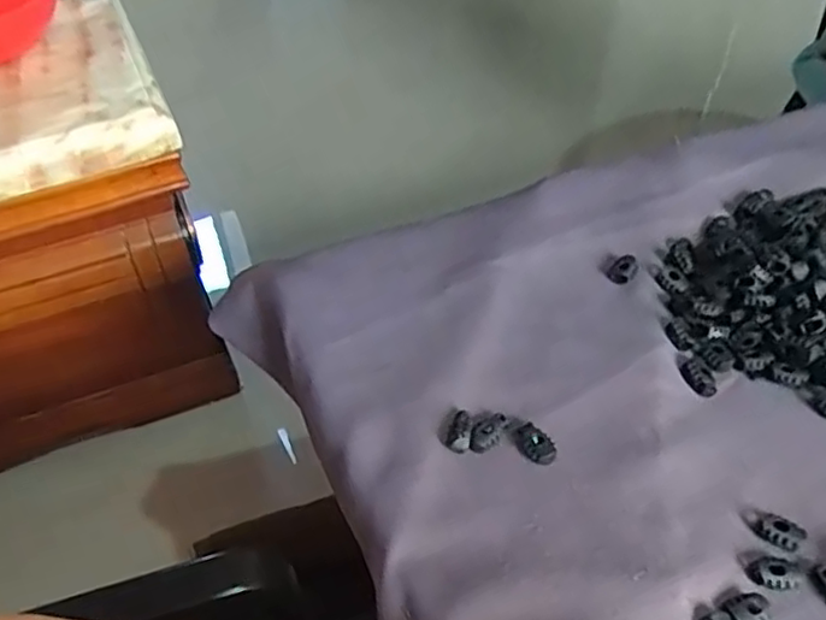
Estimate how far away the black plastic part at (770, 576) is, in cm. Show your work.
Edges: (744, 569), (802, 578)
Real size ≈ 3.0 cm
Size in the image = √((802 - 744)² + (578 - 569)²) = 59 px
Focal length ≈ 740 px
Depth = focal length · real size / size in the image = 740 · 3.0 / 59 = 37.6 cm
